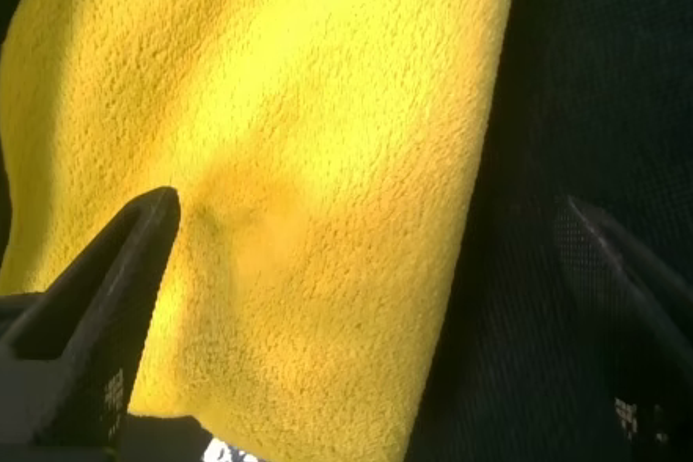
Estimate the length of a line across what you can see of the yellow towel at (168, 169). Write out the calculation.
Physical size: about 12.6 cm
Opposite edges: (0, 138), (464, 226)
Size in the image = sqrt((464 - 0)^2 + (226 - 138)^2) = 472 px
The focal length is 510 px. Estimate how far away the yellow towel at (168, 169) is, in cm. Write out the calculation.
Depth = focal length * physical size / size in the image = 510 * 12.6 / 472 = 13.6 cm
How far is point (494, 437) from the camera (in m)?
0.15
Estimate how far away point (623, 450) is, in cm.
14.1
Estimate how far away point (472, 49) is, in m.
0.12
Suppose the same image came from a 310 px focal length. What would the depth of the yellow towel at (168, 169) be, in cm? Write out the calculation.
Depth = focal length * physical size / size in the image = 310 * 12.6 / 472 = 8.3 cm
